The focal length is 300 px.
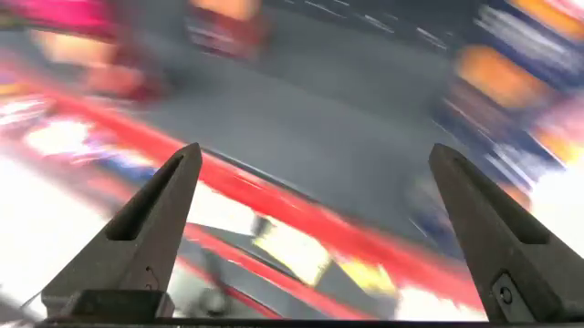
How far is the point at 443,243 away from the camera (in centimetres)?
25.3

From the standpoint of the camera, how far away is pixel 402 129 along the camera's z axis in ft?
1.090

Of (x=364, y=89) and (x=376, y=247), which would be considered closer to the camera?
(x=376, y=247)

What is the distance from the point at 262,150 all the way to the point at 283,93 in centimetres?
9.2

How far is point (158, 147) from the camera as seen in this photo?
32.8 centimetres

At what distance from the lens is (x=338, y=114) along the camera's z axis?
345 millimetres

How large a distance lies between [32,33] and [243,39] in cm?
31.4

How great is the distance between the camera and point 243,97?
36.2cm

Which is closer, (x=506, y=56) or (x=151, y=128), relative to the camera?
(x=506, y=56)

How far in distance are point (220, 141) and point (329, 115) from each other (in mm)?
127

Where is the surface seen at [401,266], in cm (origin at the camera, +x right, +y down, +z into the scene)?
(10.2, 9.4, 27.0)

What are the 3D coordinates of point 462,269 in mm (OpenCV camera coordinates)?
(146, 90, 250)

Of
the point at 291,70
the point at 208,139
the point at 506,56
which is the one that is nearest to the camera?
the point at 506,56

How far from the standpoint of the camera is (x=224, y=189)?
1.036 feet

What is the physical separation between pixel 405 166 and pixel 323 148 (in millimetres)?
86

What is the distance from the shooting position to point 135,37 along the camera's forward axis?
17.13 inches

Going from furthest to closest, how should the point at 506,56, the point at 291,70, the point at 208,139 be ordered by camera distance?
the point at 291,70 > the point at 208,139 > the point at 506,56

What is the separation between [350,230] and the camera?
0.895 ft

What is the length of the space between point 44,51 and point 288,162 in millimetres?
391

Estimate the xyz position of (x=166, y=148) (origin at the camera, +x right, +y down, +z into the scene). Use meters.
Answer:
(-0.133, -0.016, 0.323)

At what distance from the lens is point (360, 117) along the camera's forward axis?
343 mm

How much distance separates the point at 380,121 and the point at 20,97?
1.502ft

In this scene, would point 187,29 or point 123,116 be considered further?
point 187,29
